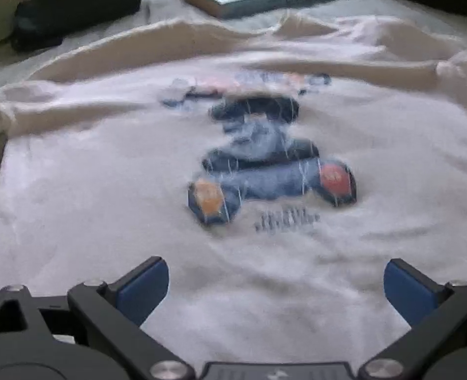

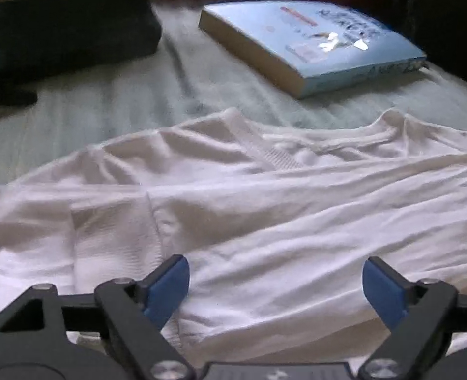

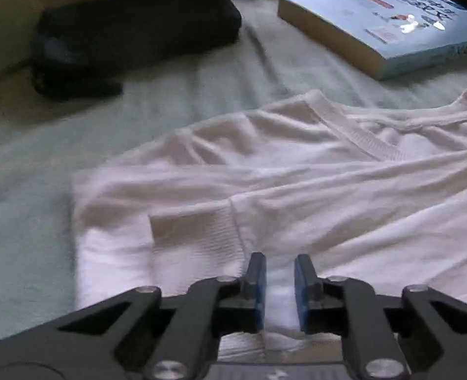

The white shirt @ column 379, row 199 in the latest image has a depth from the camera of 18.4 cm.
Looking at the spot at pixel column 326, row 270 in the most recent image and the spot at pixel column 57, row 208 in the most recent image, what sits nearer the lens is the spot at pixel column 326, row 270 in the most recent image.
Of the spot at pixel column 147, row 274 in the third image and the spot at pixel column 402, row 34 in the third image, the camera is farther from the spot at pixel column 402, row 34 in the third image.
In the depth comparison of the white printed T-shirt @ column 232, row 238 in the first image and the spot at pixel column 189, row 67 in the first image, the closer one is the white printed T-shirt @ column 232, row 238 in the first image.
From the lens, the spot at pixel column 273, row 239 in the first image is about 19.2 cm away.
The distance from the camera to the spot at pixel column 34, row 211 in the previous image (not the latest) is 17.2 cm.
